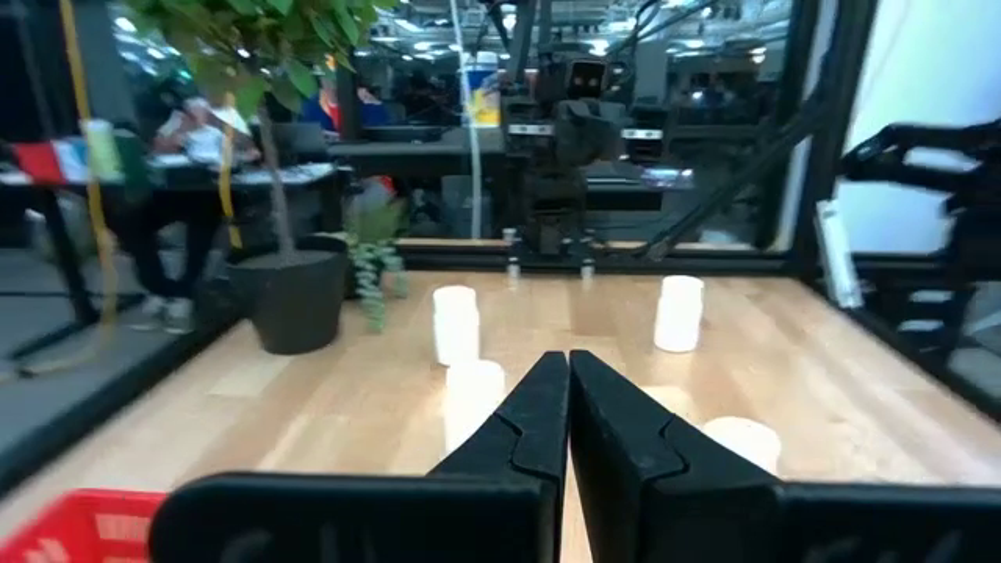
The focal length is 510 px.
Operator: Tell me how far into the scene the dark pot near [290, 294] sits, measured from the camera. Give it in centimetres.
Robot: ~47.0 centimetres
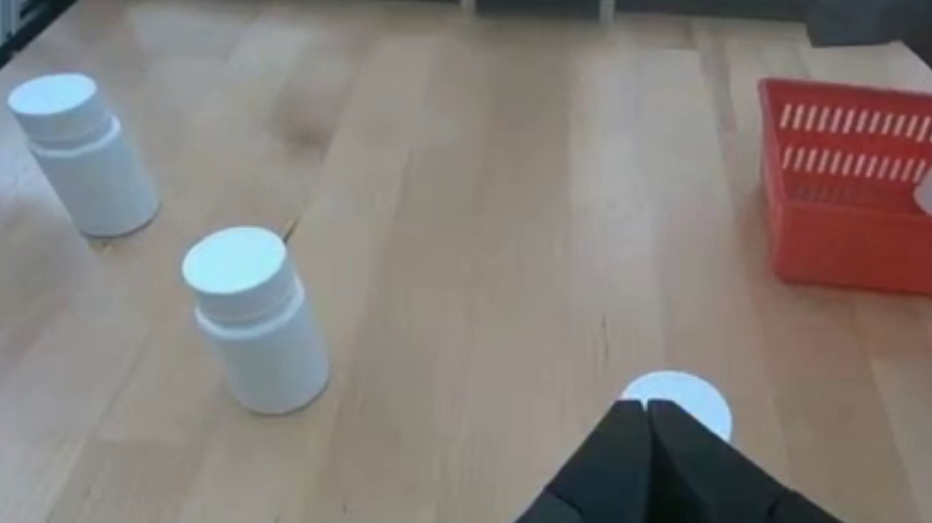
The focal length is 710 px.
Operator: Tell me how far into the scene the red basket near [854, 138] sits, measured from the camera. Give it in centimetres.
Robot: ~40.3 centimetres
